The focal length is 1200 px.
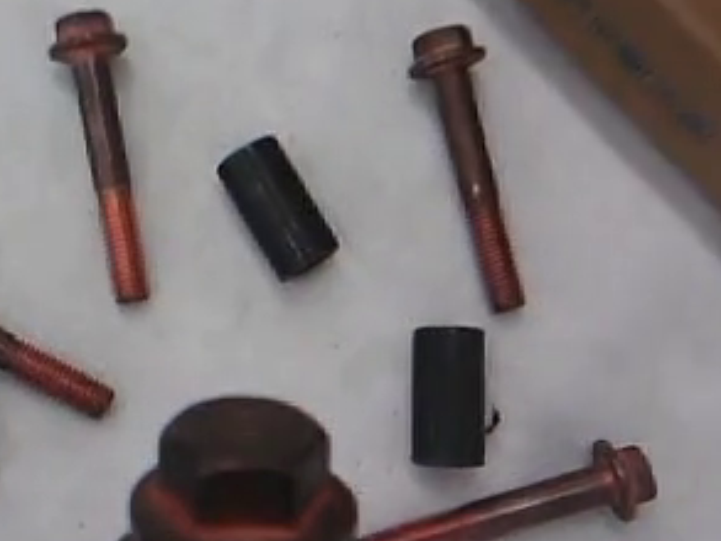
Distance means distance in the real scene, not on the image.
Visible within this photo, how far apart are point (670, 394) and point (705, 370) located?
1.1 cm

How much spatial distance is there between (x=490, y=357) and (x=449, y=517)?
42mm

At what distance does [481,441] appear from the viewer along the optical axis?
11.65 inches

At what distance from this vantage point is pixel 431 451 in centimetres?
29.4

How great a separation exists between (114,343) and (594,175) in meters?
0.13

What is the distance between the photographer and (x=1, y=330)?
287 mm

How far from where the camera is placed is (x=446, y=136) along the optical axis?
1.011ft

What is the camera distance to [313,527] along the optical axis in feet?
0.30

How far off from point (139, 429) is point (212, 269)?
0.04 metres

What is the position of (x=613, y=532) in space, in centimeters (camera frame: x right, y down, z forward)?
(6.3, 6.5, 31.1)

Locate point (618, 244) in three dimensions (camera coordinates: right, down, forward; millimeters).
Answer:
(66, -7, 317)

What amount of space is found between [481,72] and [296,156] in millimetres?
53

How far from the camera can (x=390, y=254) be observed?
0.31m

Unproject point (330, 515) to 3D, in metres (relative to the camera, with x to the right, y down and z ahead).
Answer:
(-0.002, 0.019, 0.095)

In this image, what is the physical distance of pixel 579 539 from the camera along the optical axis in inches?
12.19

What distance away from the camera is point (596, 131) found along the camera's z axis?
1.045 ft

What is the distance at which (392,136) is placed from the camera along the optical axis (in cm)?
31.1

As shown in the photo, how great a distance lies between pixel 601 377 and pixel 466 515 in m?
0.05
